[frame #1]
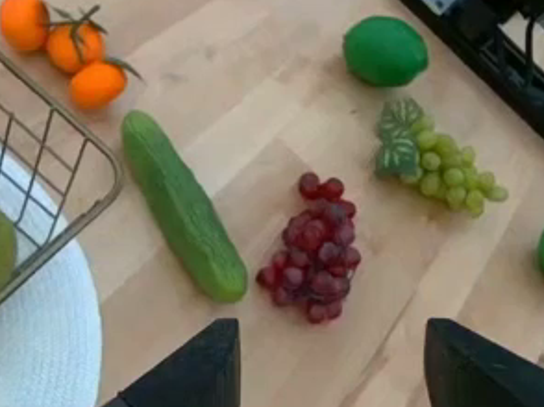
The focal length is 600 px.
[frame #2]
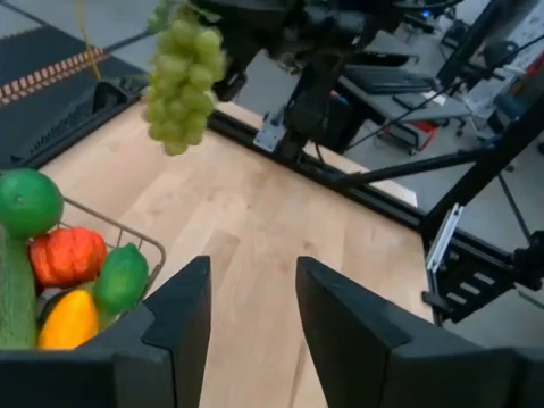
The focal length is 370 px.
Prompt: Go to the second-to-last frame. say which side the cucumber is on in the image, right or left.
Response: left

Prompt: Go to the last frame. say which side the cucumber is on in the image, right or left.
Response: left

